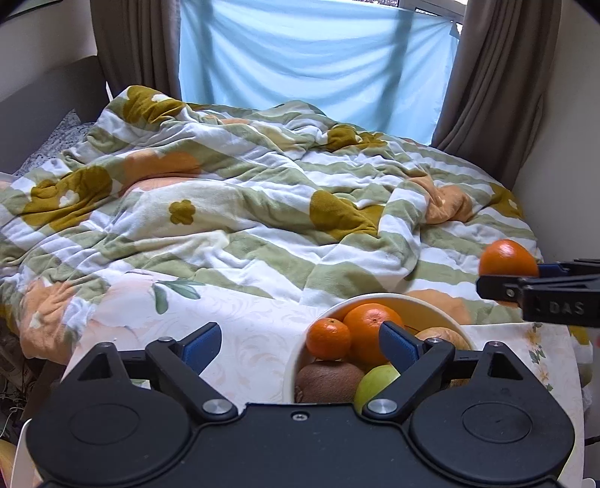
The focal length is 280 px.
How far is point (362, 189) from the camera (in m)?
0.75
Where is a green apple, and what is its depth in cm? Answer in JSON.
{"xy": [375, 381], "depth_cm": 17.2}
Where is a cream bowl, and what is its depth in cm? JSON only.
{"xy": [430, 309], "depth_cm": 26.0}
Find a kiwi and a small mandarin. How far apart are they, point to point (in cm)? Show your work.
Kiwi: at (330, 383), depth ≈ 19.7 cm
Small mandarin: at (328, 339), depth ≈ 21.2 cm
Offset in the image plane ≈ 3.1 cm
Depth offset = 21.2 − 19.7 = 1.5 cm
Total distance = √(offset in the image plane² + depth offset²) = √(3.1² + 1.5²) = 3.4 cm
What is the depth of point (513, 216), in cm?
76.0
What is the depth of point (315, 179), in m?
0.77
